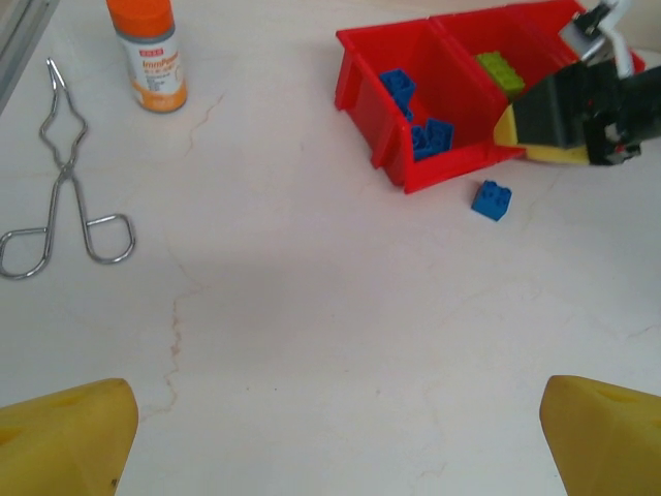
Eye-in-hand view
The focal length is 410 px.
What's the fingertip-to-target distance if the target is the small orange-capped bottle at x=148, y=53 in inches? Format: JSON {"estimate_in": 14.9}
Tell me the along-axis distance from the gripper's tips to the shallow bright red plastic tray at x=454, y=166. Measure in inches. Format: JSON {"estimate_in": 13.2}
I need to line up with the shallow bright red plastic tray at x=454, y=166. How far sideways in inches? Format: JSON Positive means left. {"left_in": -4.8}
